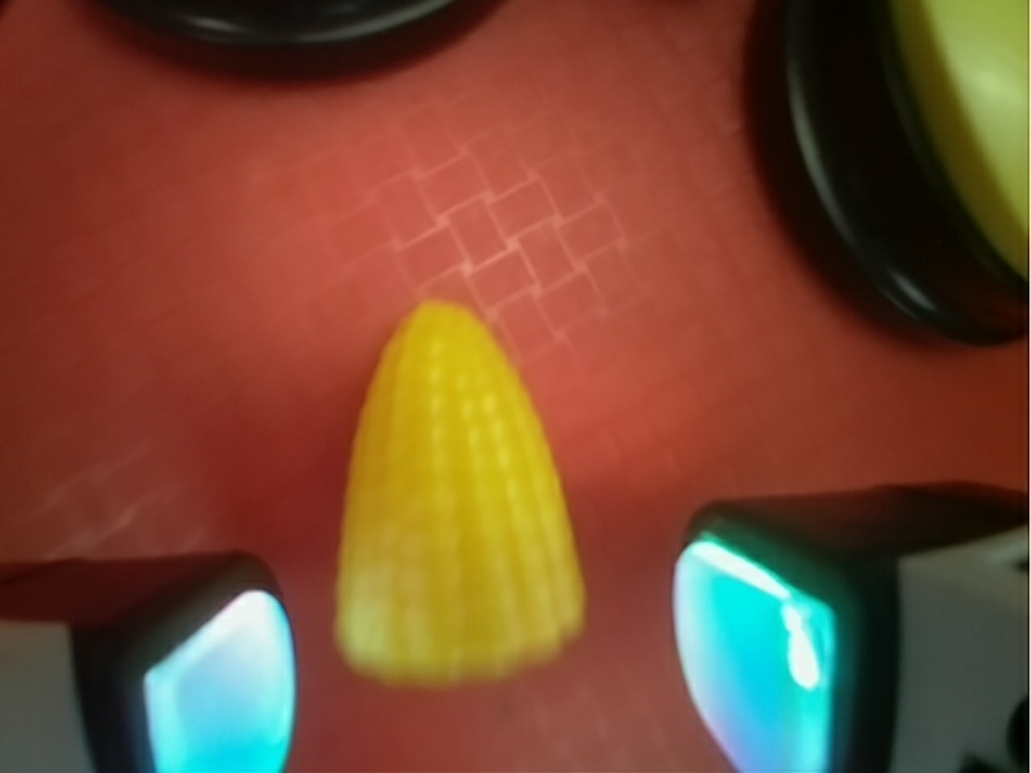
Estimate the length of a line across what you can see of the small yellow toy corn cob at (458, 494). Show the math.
True span ≈ 2.6 cm
Endpoints: (347, 490), (564, 498)
Span in pixels = √((564 − 347)² + (498 − 490)²) = 217 px
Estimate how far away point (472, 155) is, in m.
0.08
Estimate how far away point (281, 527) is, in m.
0.08
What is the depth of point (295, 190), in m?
0.08
